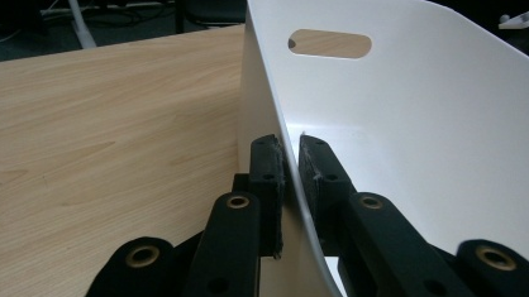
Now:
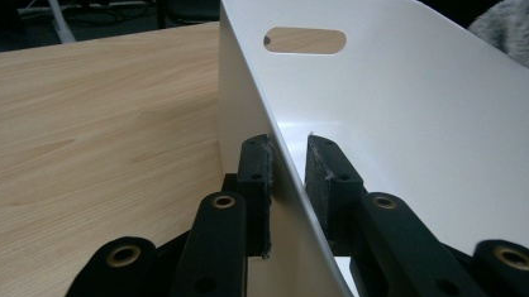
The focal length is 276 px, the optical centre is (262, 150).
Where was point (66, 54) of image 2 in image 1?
[102, 57]
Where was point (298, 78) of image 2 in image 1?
[333, 84]
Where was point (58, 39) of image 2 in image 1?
[78, 40]
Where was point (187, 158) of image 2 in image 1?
[224, 162]
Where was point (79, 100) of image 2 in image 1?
[116, 102]
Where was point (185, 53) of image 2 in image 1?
[214, 56]
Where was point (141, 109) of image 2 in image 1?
[175, 112]
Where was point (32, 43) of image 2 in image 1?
[53, 44]
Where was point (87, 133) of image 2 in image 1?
[127, 135]
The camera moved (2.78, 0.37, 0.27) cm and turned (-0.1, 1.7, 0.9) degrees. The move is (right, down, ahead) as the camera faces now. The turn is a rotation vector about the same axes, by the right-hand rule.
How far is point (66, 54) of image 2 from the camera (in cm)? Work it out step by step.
Same point in image 1: (102, 57)
Lens distortion: small
With the camera's turn undone = (102, 57) rotated by (0.1, -1.7, -0.9) degrees = (89, 57)
Disparity in x = 89 - 66 = 23 px
Pixels from centre = 89 - 262 = -173 px
Depth = (focal length * move right - pixels from centre * move ahead) / disparity = (276 * 2.78 - (-173) * 0.27) / 23 = (767.28 - (-46.71)) / 23 = 813.99 / 23 = 35.4 cm
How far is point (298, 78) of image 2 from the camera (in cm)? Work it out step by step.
Same point in image 1: (333, 84)
Lens distortion: small
With the camera's turn undone = (333, 84) rotated by (0.1, -1.7, -0.9) degrees = (323, 83)
Disparity in x = 323 - 298 = 25 px
Pixels from centre = 323 - 262 = 61 px
Depth = (focal length * move right - pixels from centre * move ahead) / disparity = (276 * 2.78 - 61 * 0.27) / 25 = (767.28 - 16.47) / 25 = 750.81 / 25 = 30.0 cm
